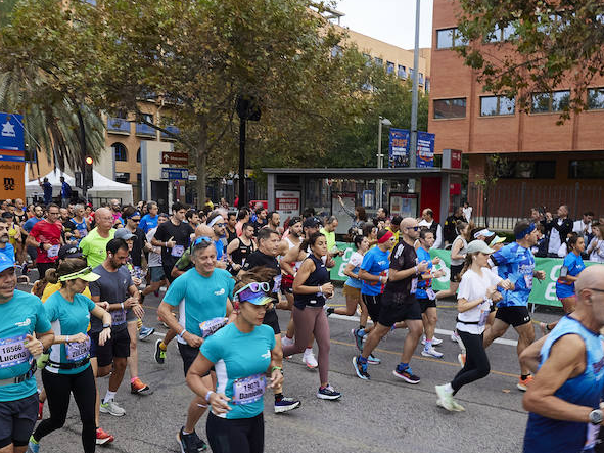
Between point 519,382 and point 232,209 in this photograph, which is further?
point 232,209

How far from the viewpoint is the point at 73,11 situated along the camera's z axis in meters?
25.2

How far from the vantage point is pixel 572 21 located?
15.1 meters

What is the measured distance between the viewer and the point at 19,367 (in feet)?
13.5

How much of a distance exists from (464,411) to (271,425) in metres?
2.15

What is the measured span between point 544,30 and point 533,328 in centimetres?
959

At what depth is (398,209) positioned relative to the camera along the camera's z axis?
21.9m

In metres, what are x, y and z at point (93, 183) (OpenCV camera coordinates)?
(-11.78, -2.29, 37.18)

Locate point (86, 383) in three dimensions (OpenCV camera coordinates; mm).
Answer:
(-1659, 1225, 4923)

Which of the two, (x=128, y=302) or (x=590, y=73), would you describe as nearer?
(x=128, y=302)

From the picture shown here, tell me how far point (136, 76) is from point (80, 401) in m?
18.2

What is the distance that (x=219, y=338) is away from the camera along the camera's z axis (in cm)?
390

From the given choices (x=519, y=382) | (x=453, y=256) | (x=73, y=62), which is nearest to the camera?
(x=519, y=382)

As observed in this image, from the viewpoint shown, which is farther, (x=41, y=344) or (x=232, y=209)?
(x=232, y=209)

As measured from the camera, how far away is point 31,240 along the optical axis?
1183cm

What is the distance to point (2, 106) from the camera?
2948cm

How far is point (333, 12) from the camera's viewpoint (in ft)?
81.4

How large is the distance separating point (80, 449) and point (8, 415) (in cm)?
200

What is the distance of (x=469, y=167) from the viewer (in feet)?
116

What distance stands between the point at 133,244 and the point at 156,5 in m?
10.00

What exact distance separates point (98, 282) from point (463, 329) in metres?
3.80

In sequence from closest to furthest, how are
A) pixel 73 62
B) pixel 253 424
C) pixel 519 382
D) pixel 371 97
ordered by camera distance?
pixel 253 424, pixel 519 382, pixel 73 62, pixel 371 97

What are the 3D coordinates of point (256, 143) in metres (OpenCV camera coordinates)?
(-2.10, -3.69, 30.27)
